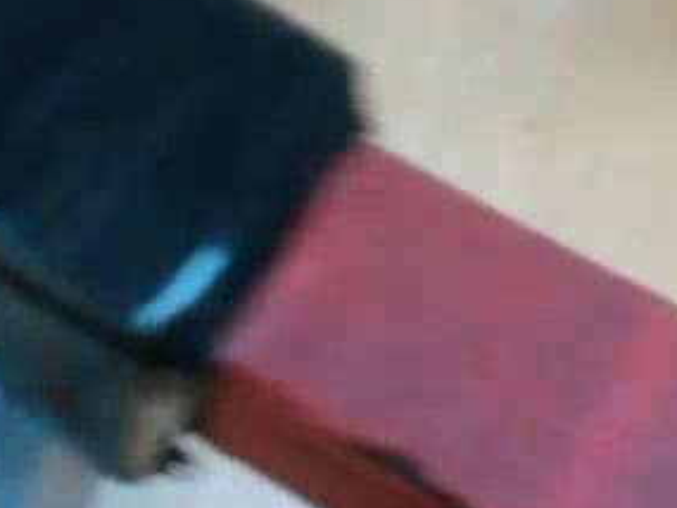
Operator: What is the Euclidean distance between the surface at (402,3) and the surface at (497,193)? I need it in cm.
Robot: Best guess: 5.5 cm.
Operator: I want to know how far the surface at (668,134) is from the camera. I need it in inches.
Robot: I'd estimate 13.2 in.
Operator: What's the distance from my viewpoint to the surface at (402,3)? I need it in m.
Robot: 0.346 m from the camera.
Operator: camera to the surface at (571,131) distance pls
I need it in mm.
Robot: That's 333 mm.
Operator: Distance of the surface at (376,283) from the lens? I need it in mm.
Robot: Approximately 90 mm.
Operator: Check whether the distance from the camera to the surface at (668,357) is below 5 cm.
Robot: No
